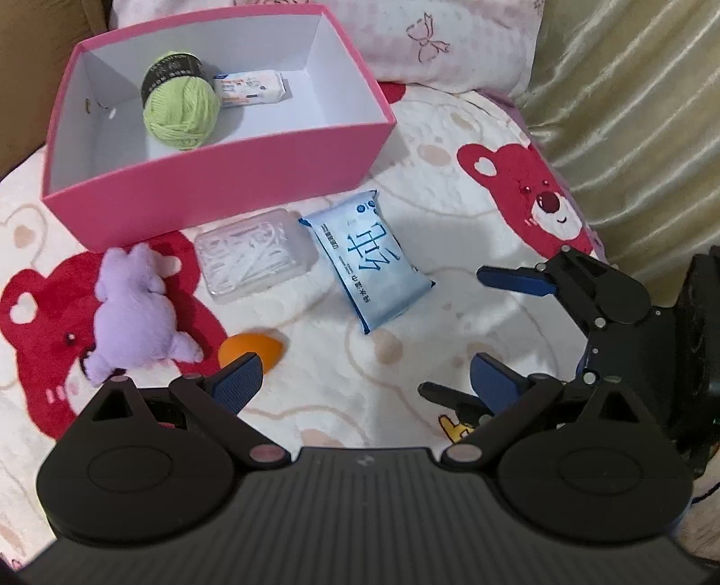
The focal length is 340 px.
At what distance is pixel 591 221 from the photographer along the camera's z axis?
27.19 inches

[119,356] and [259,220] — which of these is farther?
[259,220]

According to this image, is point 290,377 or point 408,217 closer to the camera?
point 290,377

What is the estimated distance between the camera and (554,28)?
21.84 inches

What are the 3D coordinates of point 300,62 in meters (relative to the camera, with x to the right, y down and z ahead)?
(-0.082, -0.282, 0.370)

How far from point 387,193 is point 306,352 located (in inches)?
7.57

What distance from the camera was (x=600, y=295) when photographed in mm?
177

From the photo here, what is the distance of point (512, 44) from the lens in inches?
16.06

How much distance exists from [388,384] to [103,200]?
28.0 centimetres

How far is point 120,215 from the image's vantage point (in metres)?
0.210

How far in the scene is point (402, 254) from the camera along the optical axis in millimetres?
318

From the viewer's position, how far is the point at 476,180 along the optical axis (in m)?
0.413

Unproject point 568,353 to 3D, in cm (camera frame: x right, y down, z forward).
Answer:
(26.0, 9.6, 36.3)

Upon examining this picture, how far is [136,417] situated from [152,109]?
0.978ft

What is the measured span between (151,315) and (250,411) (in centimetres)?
11.3

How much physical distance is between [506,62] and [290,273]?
1.553ft

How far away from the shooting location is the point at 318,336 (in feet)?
0.974

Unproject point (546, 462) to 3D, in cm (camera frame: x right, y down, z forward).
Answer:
(3.7, 3.7, 5.3)

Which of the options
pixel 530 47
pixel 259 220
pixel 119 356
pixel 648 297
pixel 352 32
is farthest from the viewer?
pixel 530 47

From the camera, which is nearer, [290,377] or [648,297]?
[648,297]

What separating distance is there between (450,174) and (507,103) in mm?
228

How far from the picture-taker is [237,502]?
46 mm

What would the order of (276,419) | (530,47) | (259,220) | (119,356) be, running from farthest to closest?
1. (530,47)
2. (259,220)
3. (276,419)
4. (119,356)
